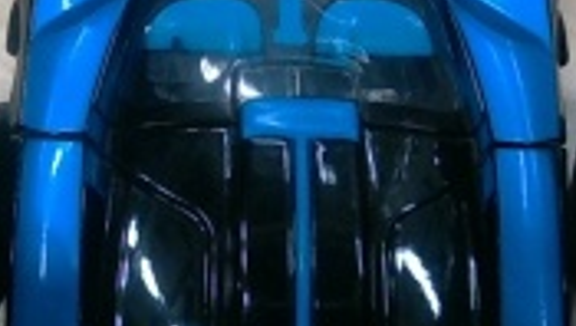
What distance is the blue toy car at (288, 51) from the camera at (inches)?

2.9 in

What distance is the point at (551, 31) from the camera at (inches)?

3.4 in

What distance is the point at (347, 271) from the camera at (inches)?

2.7 in

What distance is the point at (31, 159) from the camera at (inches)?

2.8 in

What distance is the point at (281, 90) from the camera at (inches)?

2.9 in

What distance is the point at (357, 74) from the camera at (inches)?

3.1 in

